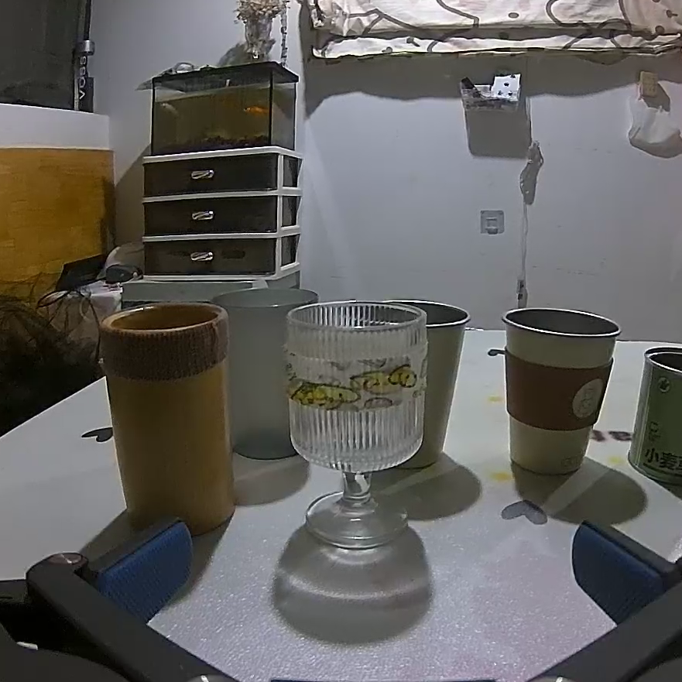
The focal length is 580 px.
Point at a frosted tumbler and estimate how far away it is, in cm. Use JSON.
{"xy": [264, 366], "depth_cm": 38.1}
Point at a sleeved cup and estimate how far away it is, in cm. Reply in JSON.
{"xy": [558, 397], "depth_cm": 36.2}
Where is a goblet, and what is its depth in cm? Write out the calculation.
Location: (357, 420)
Edge pixels: (289, 425), (423, 425)
Apparent size = 423 - 289 = 134 px
Actual size ~ 6.7 cm
Distance from the camera = focal length * actual size / apparent size = 580 * 6.7 / 134 = 29.0 cm
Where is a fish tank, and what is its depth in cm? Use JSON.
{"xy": [225, 107], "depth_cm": 112.7}
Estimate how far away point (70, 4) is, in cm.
114.8
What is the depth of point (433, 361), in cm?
36.8
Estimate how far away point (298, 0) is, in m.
1.166
